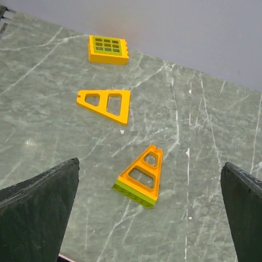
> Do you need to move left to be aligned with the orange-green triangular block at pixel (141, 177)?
yes
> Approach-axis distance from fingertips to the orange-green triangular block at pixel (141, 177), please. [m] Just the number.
0.198
